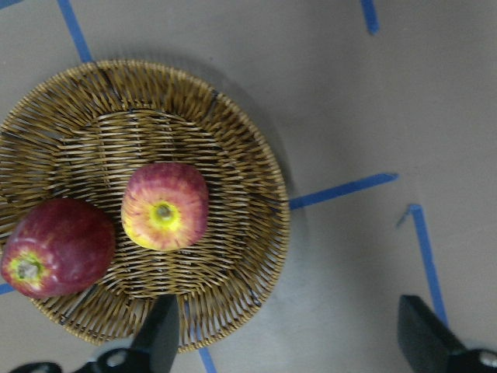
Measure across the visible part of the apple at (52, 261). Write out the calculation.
Physical span ≈ 8.4 cm
Opposite edges: (35, 298), (83, 201)
Span in the image = √((83 - 35)² + (298 - 201)²) = 108 px
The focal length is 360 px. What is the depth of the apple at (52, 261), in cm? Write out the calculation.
Distance = focal length · physical span / span in the image = 360 · 8.4 / 108 = 28.0 cm
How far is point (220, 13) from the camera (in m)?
0.30
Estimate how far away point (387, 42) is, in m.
0.30
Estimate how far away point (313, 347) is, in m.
0.38
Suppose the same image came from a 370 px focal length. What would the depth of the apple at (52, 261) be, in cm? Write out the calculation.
Distance = focal length · physical span / span in the image = 370 · 8.4 / 108 = 28.8 cm
